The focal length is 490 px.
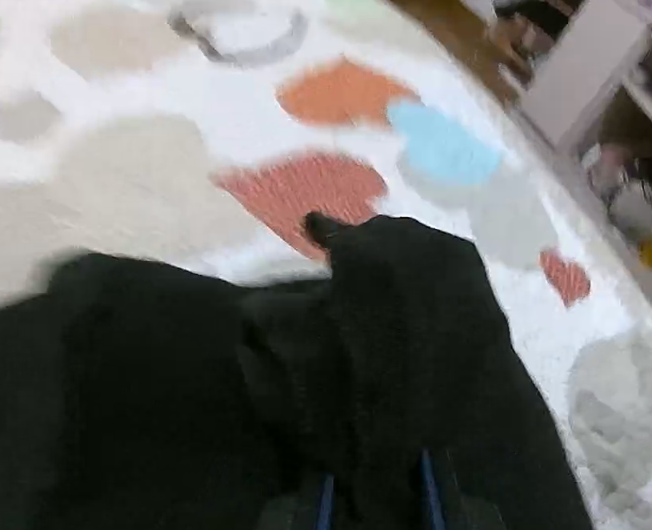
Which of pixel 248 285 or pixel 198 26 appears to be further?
pixel 198 26

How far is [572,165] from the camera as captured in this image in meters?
1.525

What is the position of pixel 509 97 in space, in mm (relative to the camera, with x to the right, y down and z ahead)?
(763, -749, 1946)

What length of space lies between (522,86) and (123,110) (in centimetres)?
206.4

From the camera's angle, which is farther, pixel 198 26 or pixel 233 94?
pixel 198 26

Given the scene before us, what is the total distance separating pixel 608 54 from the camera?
1292 millimetres

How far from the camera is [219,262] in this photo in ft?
0.704

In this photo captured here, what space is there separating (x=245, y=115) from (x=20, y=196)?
14.2 centimetres

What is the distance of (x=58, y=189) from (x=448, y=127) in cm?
26.7

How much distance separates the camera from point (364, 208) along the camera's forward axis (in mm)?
266

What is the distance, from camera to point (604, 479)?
196 mm

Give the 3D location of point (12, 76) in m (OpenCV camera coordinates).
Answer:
(-0.212, -0.135, 0.267)

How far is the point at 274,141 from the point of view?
284mm

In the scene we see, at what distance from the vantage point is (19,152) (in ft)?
0.739

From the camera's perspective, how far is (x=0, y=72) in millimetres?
267

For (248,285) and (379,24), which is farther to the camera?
(379,24)

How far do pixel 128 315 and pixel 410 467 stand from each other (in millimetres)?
109

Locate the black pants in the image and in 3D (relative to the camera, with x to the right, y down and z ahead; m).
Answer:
(143, 428), at (-0.058, 0.048, 0.139)
